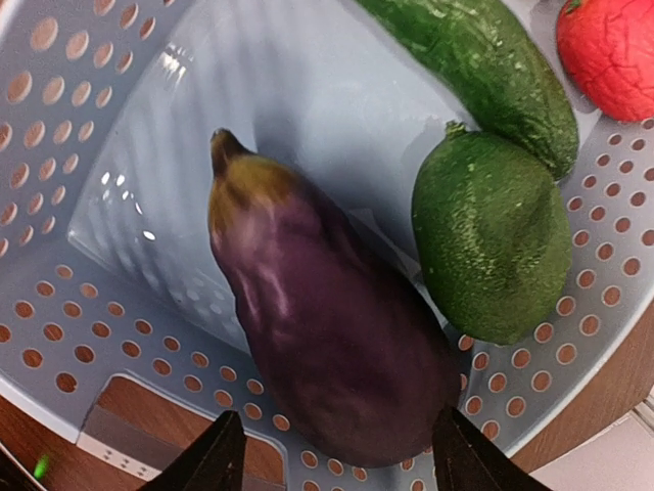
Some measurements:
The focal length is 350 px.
Operator: In the camera frame (x right, y up, z forward), what are the coordinates of the dark purple eggplant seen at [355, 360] if the origin is placed at the point where the gripper's fingertips meet? Use cm.
Robot: (0.5, 1.8, 1.1)
Operator: Could you estimate how far the green cucumber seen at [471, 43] is from the gripper's fingertips in each direction? Please give signed x, y, z in cm, where the axes are x right, y up, z forward.
Robot: (4.6, 12.3, 0.6)
